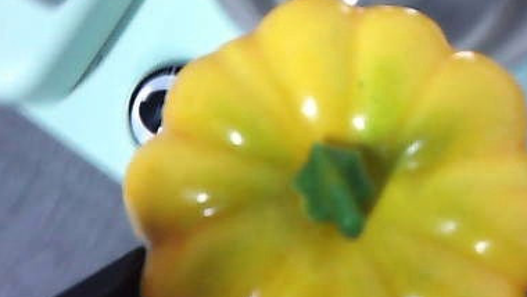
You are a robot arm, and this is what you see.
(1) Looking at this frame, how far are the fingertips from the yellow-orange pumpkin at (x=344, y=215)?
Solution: 3.8 cm.
